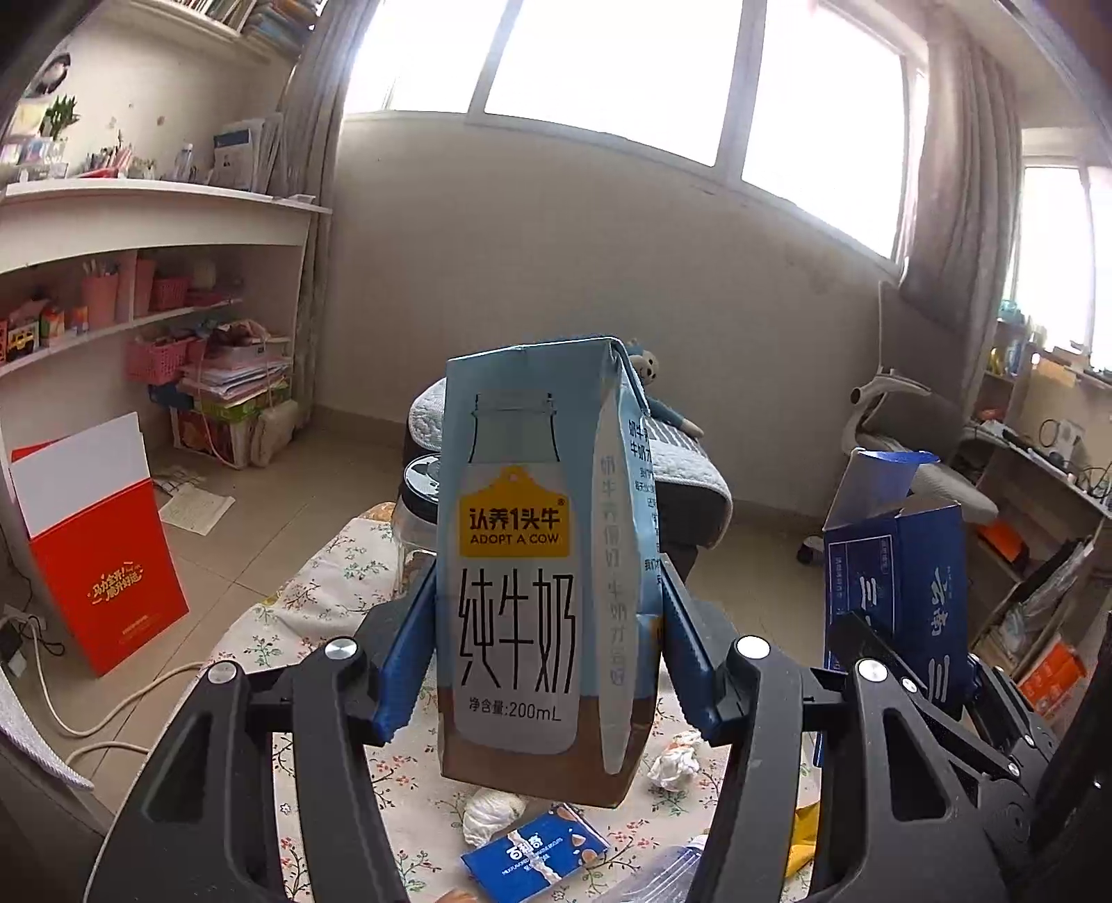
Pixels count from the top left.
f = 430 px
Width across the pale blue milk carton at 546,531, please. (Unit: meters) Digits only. 0.054
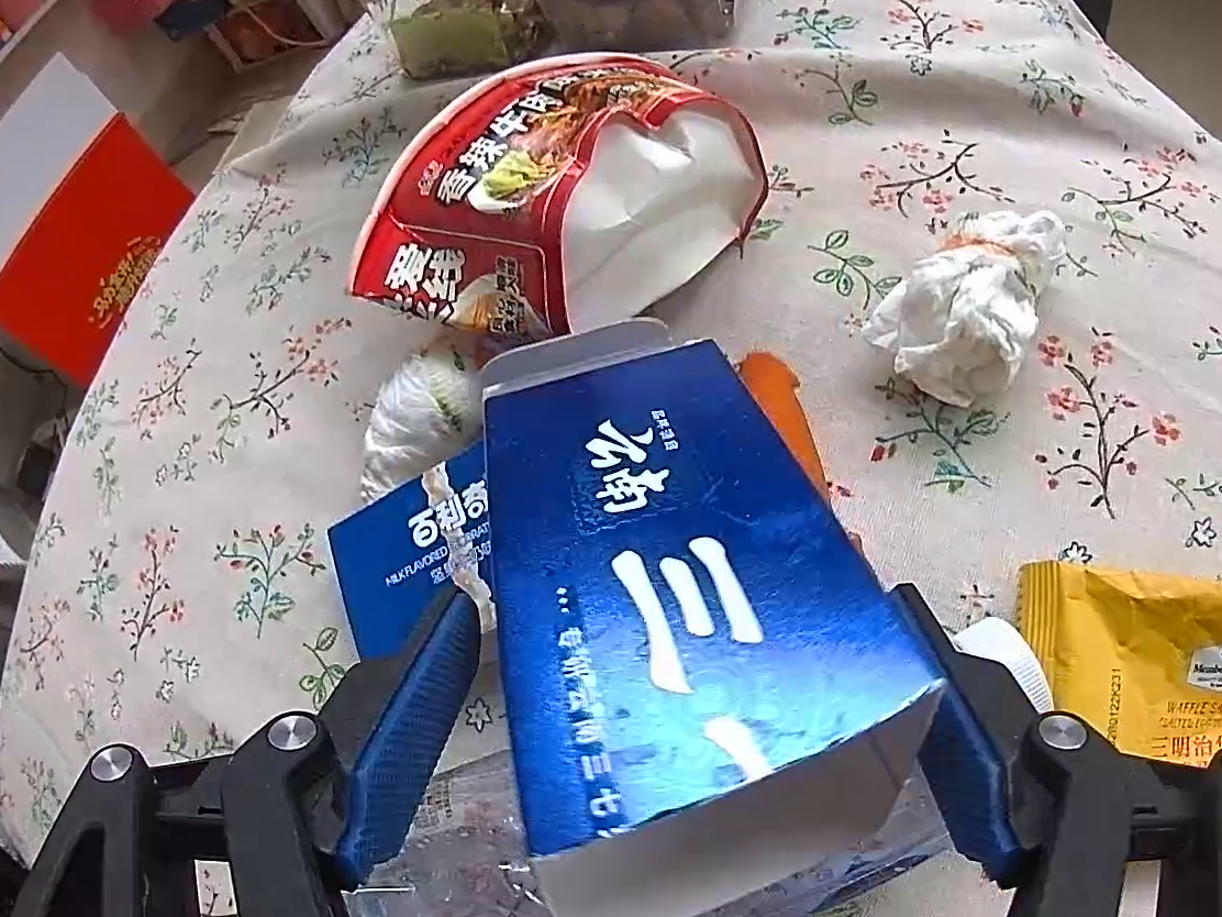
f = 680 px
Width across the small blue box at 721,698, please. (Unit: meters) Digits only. 0.054
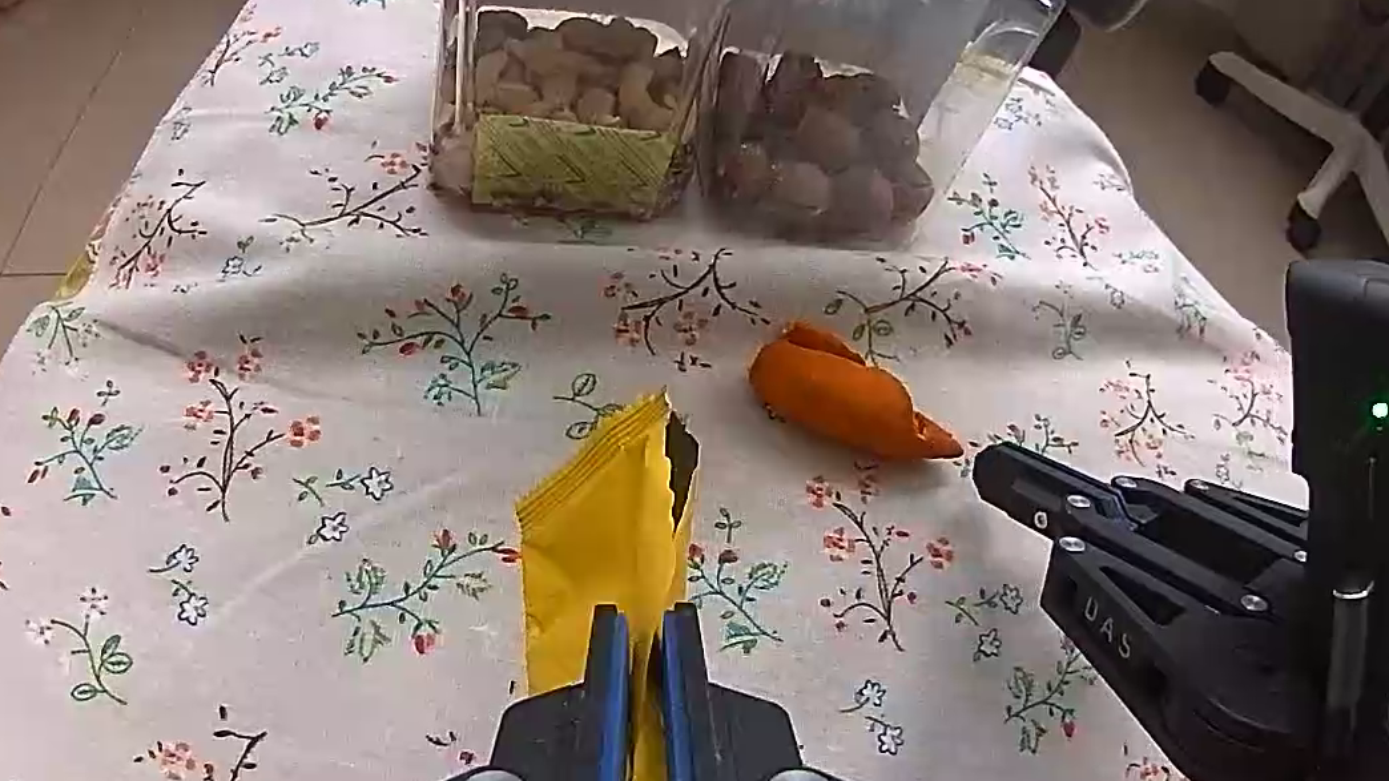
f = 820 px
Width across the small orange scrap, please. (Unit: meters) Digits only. 0.026
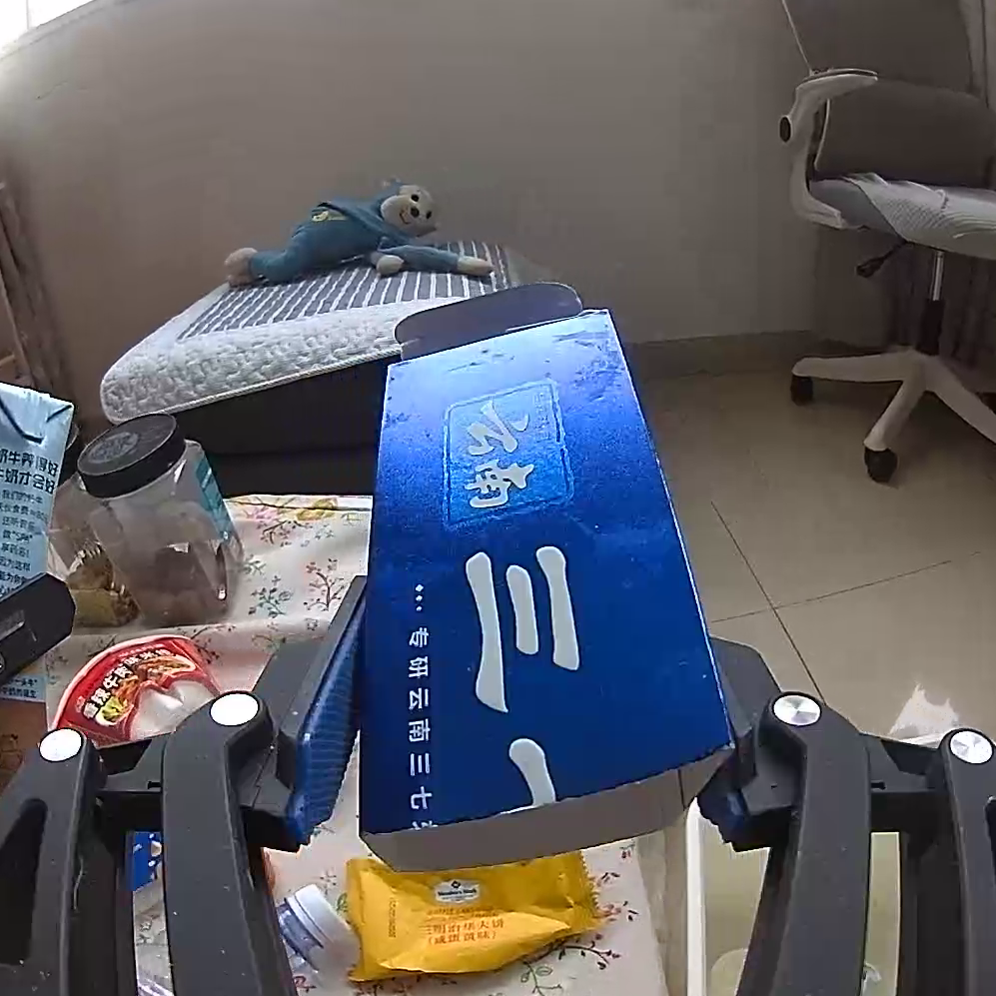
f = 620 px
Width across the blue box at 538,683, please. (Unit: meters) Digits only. 0.052
